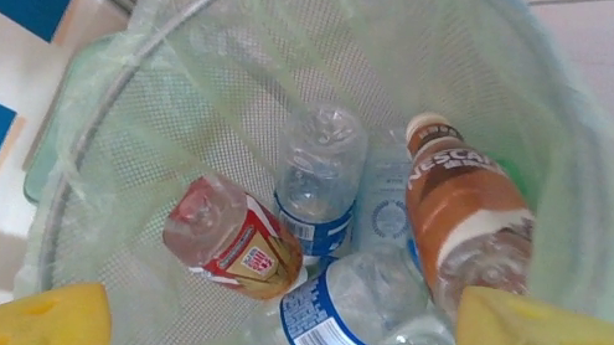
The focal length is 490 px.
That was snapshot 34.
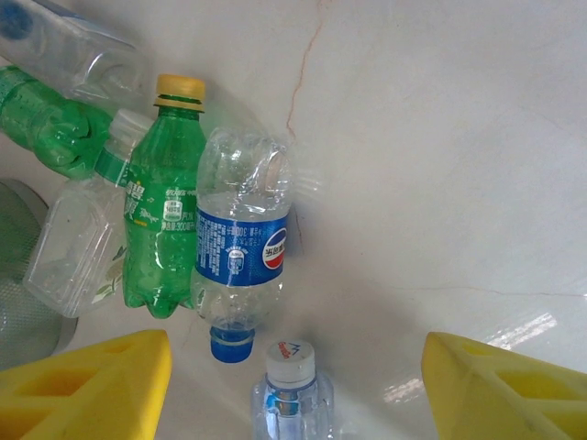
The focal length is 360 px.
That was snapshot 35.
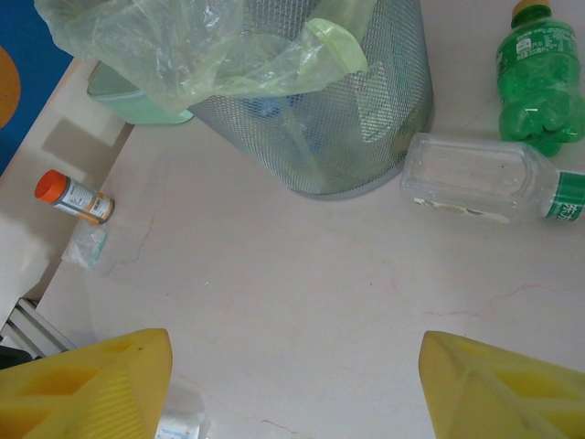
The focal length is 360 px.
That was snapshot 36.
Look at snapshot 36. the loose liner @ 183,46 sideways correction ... left 5.5 centimetres
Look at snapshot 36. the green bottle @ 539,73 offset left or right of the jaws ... right 20.6 centimetres
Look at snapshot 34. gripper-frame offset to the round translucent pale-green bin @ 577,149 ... right 8.9 centimetres, then up 0.3 centimetres, then forward 6.0 centimetres
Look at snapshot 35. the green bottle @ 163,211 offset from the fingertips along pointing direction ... 13.2 centimetres
